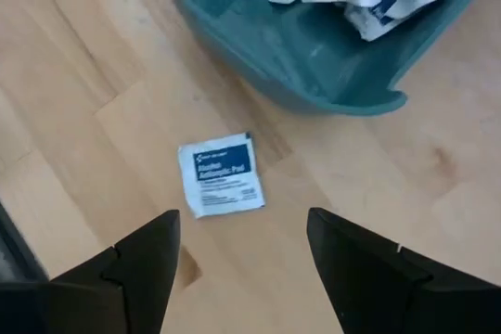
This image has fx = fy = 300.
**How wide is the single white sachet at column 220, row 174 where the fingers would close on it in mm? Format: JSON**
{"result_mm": 46}

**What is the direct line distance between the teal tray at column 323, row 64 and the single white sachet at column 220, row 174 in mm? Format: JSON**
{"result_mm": 94}

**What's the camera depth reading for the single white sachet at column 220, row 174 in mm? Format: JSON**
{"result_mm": 187}

